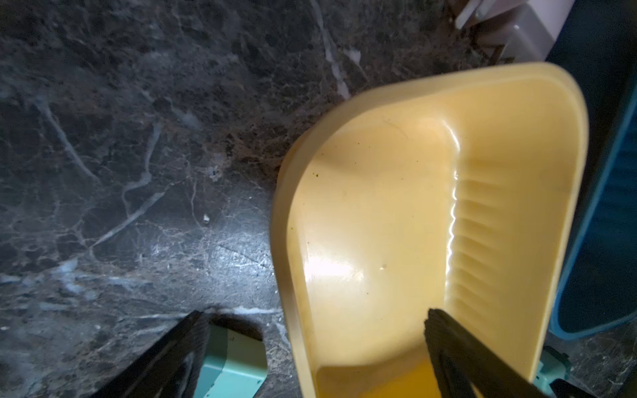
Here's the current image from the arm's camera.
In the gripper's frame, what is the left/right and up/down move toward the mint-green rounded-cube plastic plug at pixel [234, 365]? The in-plane displacement from the gripper axis to the mint-green rounded-cube plastic plug at pixel [234, 365] amounts to 4.8 centimetres to the left and 5.9 centimetres down.
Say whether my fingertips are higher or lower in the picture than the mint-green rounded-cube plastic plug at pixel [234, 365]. In the picture, the fingertips appear higher than the mint-green rounded-cube plastic plug at pixel [234, 365].
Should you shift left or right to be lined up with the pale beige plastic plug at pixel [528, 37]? Right for the pale beige plastic plug at pixel [528, 37].
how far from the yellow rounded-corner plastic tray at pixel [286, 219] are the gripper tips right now Close to 4.7 centimetres.
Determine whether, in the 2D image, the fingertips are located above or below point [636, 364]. In the 2D image, the fingertips are above point [636, 364].
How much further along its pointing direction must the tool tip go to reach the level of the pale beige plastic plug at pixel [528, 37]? 9.7 centimetres ahead.
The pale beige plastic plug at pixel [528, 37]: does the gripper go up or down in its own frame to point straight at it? In the gripper's frame, the vertical direction toward the pale beige plastic plug at pixel [528, 37] is up.
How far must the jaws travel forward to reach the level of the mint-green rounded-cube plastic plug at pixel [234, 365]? 1.4 centimetres from the fingertips.
